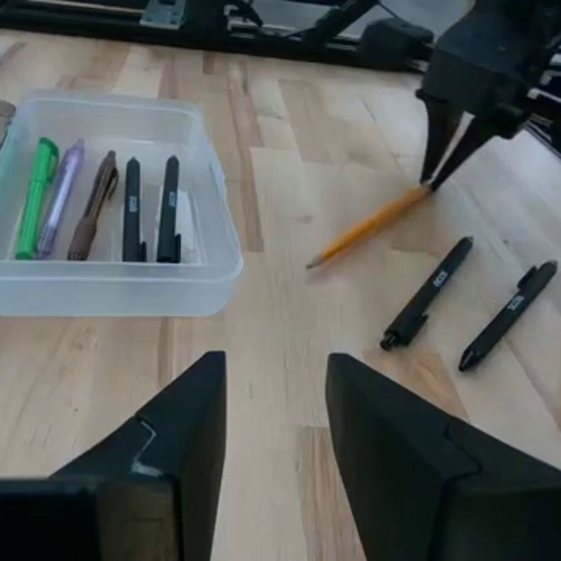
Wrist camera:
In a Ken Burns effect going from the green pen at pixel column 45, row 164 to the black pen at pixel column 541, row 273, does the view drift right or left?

Right

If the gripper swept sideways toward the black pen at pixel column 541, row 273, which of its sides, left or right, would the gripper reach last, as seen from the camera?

Right

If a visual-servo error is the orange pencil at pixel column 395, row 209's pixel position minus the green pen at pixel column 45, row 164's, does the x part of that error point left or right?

Right

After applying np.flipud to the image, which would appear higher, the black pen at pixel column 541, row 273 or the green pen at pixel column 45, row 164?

The black pen

